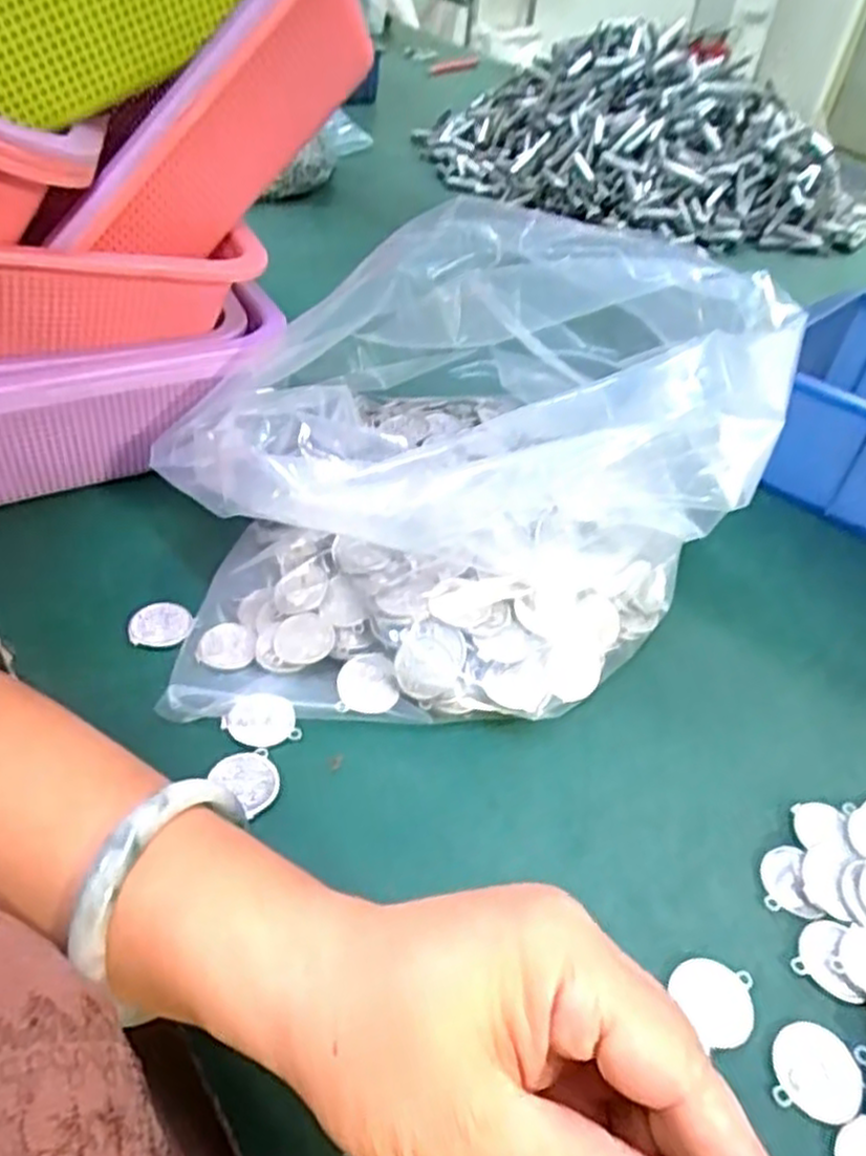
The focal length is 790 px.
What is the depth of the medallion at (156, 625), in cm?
39.1
